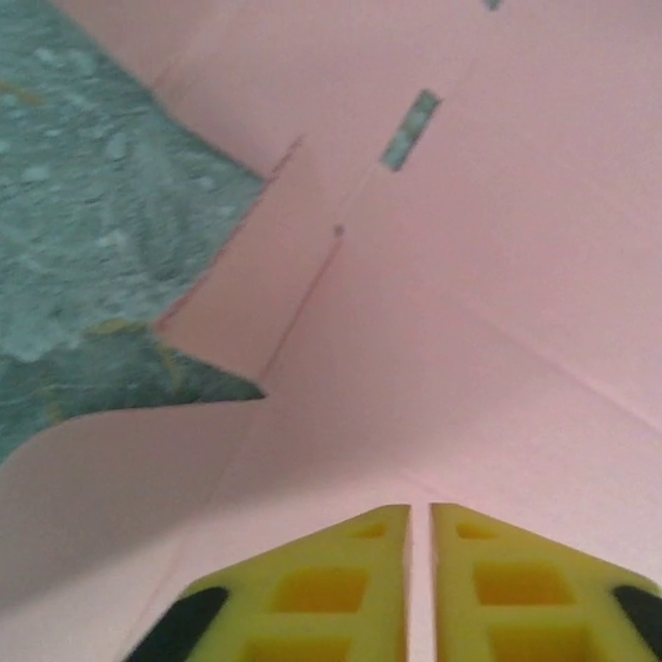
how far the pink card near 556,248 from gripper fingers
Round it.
3 inches
